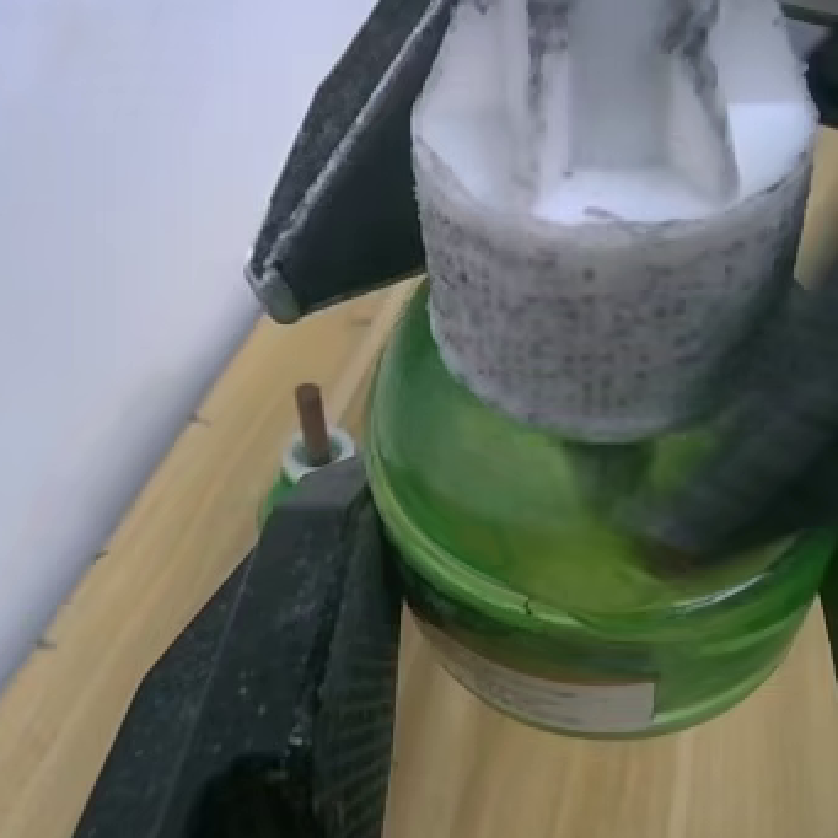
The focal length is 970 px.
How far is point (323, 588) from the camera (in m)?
0.067
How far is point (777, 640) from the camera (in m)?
0.076
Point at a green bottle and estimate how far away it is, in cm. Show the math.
Pixel: (591, 588)
Endpoints: (367, 447), (778, 663)
Size in the image = √((778 - 367)² + (663 - 447)²) = 464 px
True size ≈ 3.8 cm
Depth = focal length × true size / size in the image = 970 × 3.8 / 464 = 7.9 cm
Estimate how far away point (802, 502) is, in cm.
6.4
